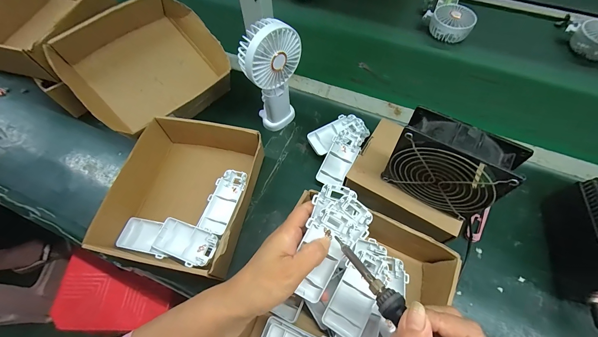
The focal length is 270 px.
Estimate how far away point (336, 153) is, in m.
0.425
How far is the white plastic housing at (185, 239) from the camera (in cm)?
36.9
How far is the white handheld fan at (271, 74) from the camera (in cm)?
42.0
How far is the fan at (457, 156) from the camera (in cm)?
32.3
